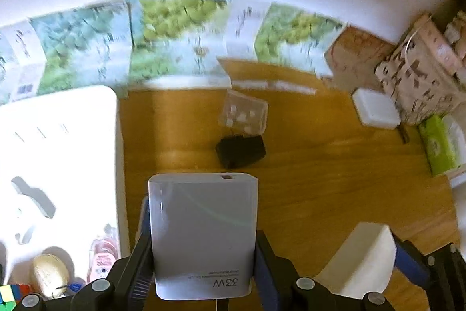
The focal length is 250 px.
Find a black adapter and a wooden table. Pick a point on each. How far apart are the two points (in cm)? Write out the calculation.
Black adapter: at (241, 150), depth ~ 29.5 cm
Wooden table: at (321, 187), depth ~ 32.0 cm
Gap across the image ~ 13.1 cm
Depth gap = 32.0 - 29.5 = 2.5 cm
Straight-line distance = sqrt(gap across the image**2 + depth gap**2) = sqrt(13.1**2 + 2.5**2) = 13.3 cm
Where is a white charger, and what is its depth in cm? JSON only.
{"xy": [203, 233], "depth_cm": 9.6}
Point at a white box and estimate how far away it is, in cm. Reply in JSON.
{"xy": [375, 108], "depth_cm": 35.8}
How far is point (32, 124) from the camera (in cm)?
25.1
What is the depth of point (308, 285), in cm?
7.3
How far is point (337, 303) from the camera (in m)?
0.067
